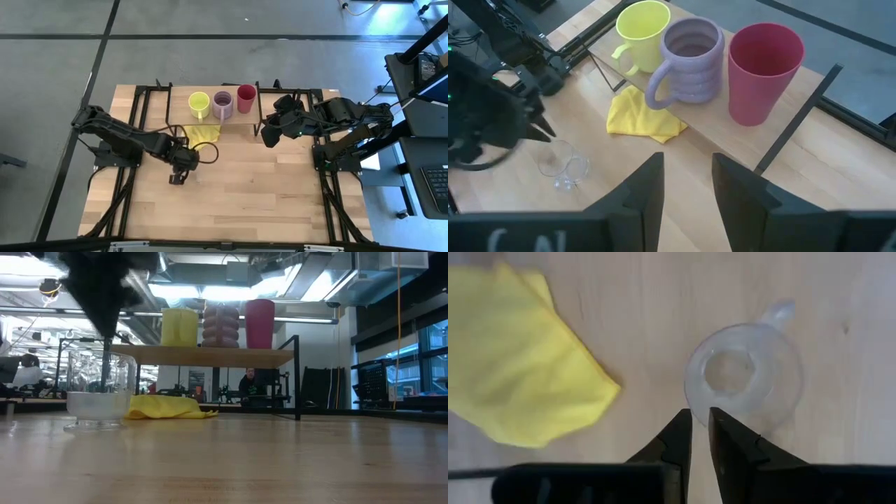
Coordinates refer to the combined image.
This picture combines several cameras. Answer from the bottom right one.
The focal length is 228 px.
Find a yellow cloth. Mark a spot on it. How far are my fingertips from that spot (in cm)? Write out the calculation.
Where the fingertips would meet: pixel (695, 419), depth ~ 11.0 cm
Yellow cloth: pixel (518, 363), depth ~ 21.8 cm
Ahead = object depth - fingertip depth = 21.8 - 11.0 = 10.8 cm
Right of the fingertips ~ -16.1 cm
Down from the fingertips ~ -3.5 cm
Total distance = sqrt(ahead**2 + right**2 + down**2) = sqrt(10.8**2 + (-16.1)**2 + (-3.5)**2) = 19.7 cm
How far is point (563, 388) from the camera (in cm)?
22.1
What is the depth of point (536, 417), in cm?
21.2
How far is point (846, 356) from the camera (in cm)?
21.1
